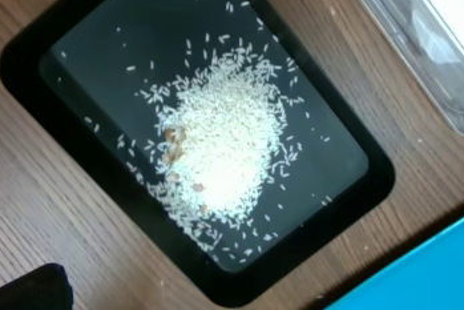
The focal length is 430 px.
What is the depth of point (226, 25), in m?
0.350
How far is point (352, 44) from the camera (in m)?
0.361
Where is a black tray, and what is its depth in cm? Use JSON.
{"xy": [149, 1], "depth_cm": 34.1}
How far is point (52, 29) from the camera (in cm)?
34.0
